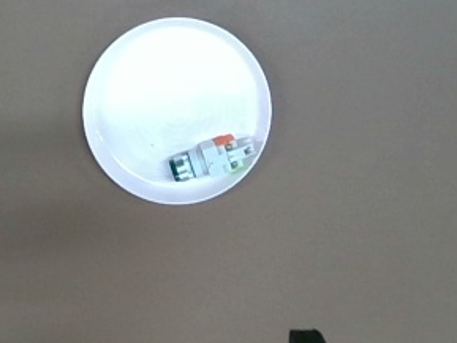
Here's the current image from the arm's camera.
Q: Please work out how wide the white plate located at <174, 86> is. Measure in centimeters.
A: 18.6 cm
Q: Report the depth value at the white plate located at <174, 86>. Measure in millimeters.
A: 609 mm
